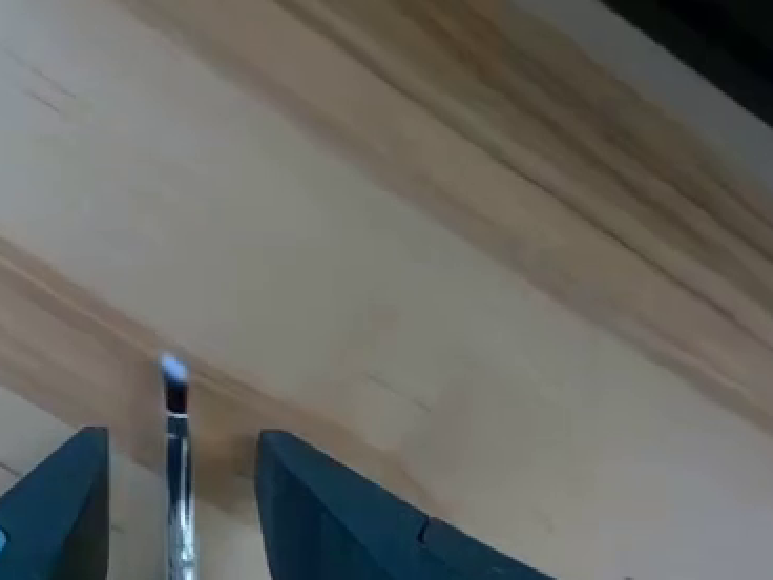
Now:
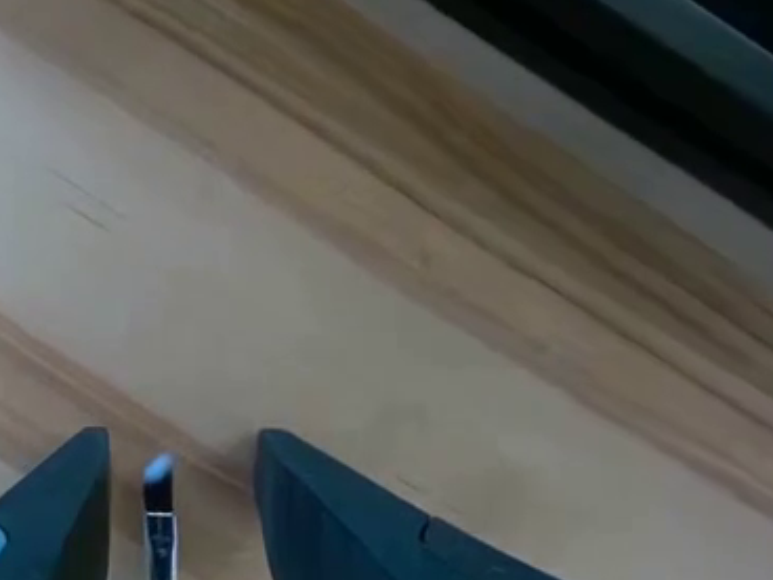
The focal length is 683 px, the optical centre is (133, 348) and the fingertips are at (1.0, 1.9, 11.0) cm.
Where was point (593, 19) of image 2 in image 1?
out of view
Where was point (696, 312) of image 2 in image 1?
[675, 204]
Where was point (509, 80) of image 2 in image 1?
out of view
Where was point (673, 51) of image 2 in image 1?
out of view
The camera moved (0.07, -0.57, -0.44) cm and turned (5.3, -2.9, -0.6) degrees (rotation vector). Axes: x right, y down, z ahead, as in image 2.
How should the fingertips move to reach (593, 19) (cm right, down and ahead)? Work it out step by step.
Match in image 1: out of view, so can't triangulate
Depth by eye: about 9.2 cm
Right of the camera = (x - centre x) * depth / focal length = (593 - 133) * 9.2 / 683 = 6.2 cm
Down from the camera = (y - centre y) * depth / focal length = (19 - 348) * 9.2 / 683 = -4.4 cm
Offset = (right, down, depth) - fingertips = (6.2, -4.4, 9.2) - (1.0, 1.9, 11.0) = (5.2, -6.3, -1.8) cm
Would closing now pinch that exact spot? no
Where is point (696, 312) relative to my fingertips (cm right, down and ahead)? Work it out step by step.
Match in image 1: (675, 204)
Lens distortion: small
Without the rotation = (675, 204) rotated by (-5.3, 2.9, 0.6) degrees = (726, 270)
Parallax in y = 270 - 312 = -42 px
Pixels from centre = 270 - 348 = -78 px
Depth = (focal length * move down - pixels from centre * move ahead) / parallax = (683 * (-0.57) - (-78) * (-0.44)) / (-42) = (-389.31 - 34.32) / (-42) = -423.63 / (-42) = 10.1 cm
Right of the camera = (x - centre x) * depth / focal length = (696 - 133) * 10.1 / 683 = 8.3 cm
Down from the camera = (y - centre y) * depth / focal length = (312 - 348) * 10.1 / 683 = -0.5 cm
Offset = (right, down, depth) - fingertips = (8.3, -0.5, 10.1) - (1.0, 1.9, 11.0) = (7.3, -2.4, -0.9) cm
Would closing now pinch that exact spot? no
